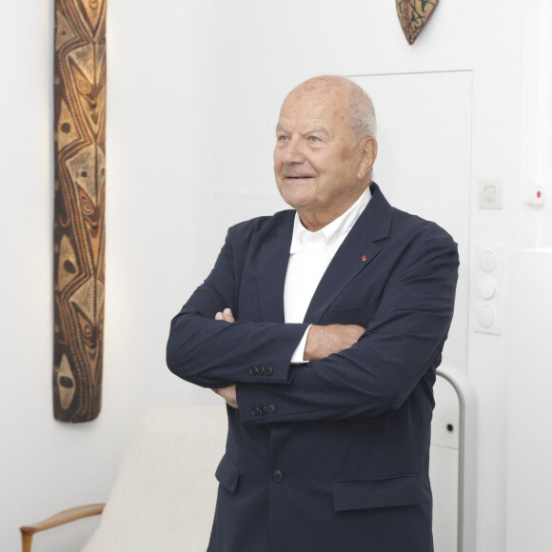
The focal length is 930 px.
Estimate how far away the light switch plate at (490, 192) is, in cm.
302.0
